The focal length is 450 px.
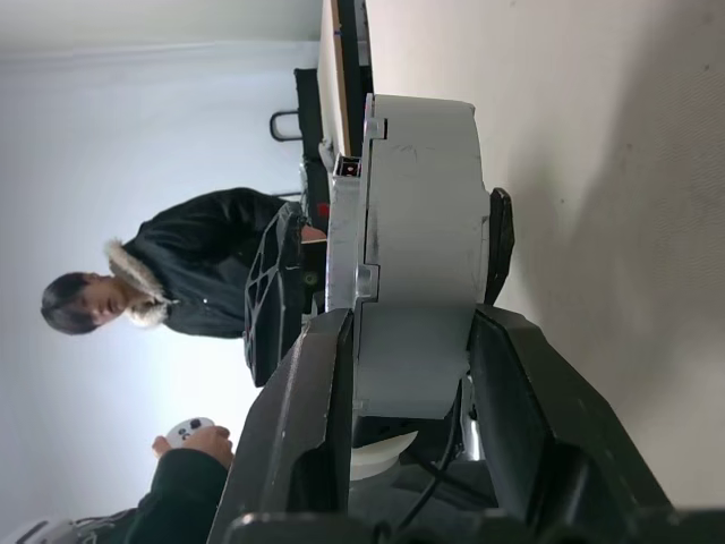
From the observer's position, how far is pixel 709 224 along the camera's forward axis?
0.114 m

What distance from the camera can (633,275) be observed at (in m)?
0.145

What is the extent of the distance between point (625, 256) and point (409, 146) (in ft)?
0.312

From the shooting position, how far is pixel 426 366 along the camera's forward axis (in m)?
0.099

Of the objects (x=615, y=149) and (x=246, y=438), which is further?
(x=615, y=149)

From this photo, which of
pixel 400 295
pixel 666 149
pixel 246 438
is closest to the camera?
pixel 246 438

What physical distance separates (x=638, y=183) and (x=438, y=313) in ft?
0.306

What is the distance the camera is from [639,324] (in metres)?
0.145

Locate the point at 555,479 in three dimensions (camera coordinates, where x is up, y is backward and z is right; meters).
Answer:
(-0.030, -0.063, 0.029)

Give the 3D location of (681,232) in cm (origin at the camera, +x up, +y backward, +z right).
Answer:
(1.0, -12.3, 9.1)

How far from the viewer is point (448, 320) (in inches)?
3.60

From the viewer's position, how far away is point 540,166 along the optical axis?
19.5 cm

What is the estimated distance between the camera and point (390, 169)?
9.7 cm

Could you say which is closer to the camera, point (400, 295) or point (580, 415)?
point (580, 415)

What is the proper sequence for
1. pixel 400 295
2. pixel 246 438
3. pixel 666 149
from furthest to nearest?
pixel 666 149 > pixel 400 295 > pixel 246 438

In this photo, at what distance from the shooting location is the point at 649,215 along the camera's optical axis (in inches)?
5.31

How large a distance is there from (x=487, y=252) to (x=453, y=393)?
34 mm

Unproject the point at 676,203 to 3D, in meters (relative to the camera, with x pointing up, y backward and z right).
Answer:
(0.018, -0.123, 0.090)

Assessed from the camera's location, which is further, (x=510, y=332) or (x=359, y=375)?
(x=359, y=375)

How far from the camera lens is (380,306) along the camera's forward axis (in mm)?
91

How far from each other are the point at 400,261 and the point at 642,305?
9.9 cm

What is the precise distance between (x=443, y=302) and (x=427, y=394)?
27 millimetres

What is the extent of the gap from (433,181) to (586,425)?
5.6cm
